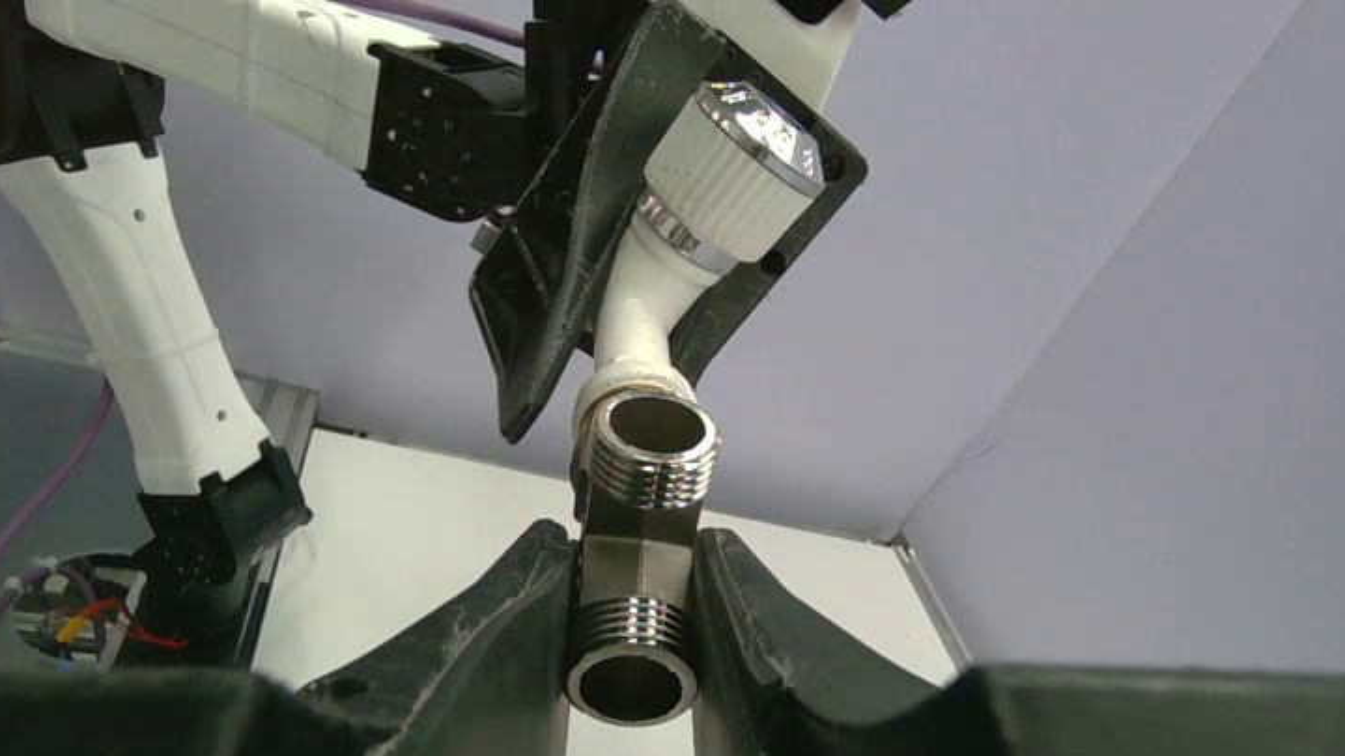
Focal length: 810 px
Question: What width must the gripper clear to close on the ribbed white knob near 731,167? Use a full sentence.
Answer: Edge to edge, the ribbed white knob near 731,167 spans 3.6 centimetres.

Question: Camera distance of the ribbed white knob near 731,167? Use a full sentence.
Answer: From where the picture was taken, the ribbed white knob near 731,167 is about 18.4 centimetres away.

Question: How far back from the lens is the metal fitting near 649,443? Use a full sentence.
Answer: Along the camera's viewing axis, the metal fitting near 649,443 is 13.8 centimetres out.

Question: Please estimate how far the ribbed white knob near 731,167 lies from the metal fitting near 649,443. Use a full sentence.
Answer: In the real scene, the ribbed white knob near 731,167 and the metal fitting near 649,443 are separated by 8.1 centimetres, point to point.

